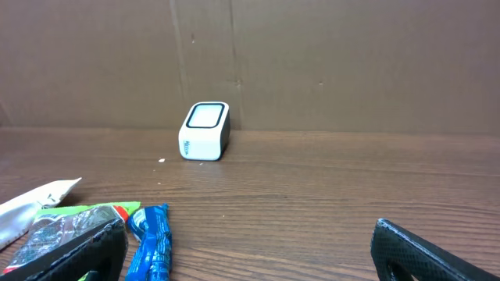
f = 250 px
Going from the top of the image toward the bottom, which do you get to later: the blue foil packet seen at (150, 268) or the white rounded-square plastic scanner? -> the blue foil packet
For which would a laser rangefinder at the camera measure a shorter light flight time: the white rounded-square plastic scanner or the blue foil packet seen at (150, 268)? -> the blue foil packet
If the two were slid sideways, each keeping its distance from the camera, until they overlapped in the picture, which of the blue foil packet seen at (150, 268) or the white rounded-square plastic scanner would be partly hidden? -> the white rounded-square plastic scanner
Would the white rounded-square plastic scanner have a bigger row number than the blue foil packet seen at (150, 268) in an image array where row 0 is the top? -> no
